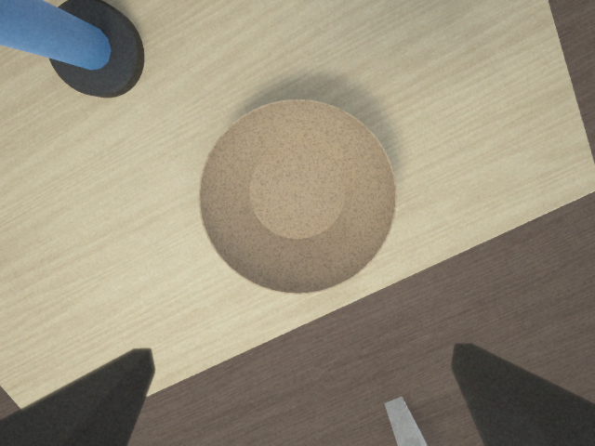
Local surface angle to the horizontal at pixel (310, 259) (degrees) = 52
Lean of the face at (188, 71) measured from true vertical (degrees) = 90
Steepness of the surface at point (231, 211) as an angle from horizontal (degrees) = 53
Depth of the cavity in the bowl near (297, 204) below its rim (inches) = 2.4
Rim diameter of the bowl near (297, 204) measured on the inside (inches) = 7.4
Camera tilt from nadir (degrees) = 15
